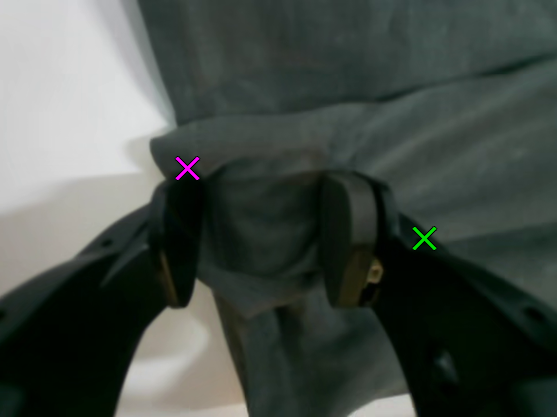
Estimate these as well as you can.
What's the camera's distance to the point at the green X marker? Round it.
8 cm
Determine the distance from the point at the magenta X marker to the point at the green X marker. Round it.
8 cm
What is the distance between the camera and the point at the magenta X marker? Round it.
11 cm
